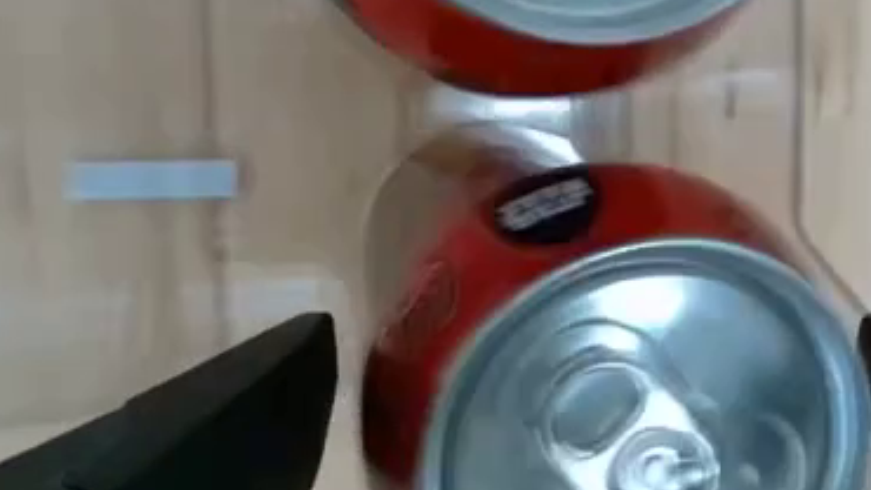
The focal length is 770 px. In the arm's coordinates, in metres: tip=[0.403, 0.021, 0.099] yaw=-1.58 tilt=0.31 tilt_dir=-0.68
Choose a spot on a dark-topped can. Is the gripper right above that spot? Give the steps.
Dark-topped can: at (615, 389)
Going straight down, the gripper lands at: (599, 348)
Error right in the image ≈ -0.006 m (measured in the arm's xy plane; from this camera angle, the point appears right of the landing spot)
Error up in the image ≈ 0.003 m
Image right, in the arm's axes = (cos(yaw), sin(yaw)) = (cos(-1.58), sin(-1.58)) = (-0.009, -1.000)
Image up, in the arm's axes = (-sin(yaw), cos(yaw)) = (1.000, -0.009)
Move = error right × image right + error up × image up = -0.006 × (-0.009, -1.000) + 0.003 × (1.000, -0.009) = (0.003, 0.006) m
New position = tip + move = (0.403, 0.021) + (0.003, 0.006) = (0.406, 0.027) m
Length of the move = √(0.003² + 0.006²) = 0.007 m
Lined up (within 0.02 m)? 0.007 < 0.02, so yes
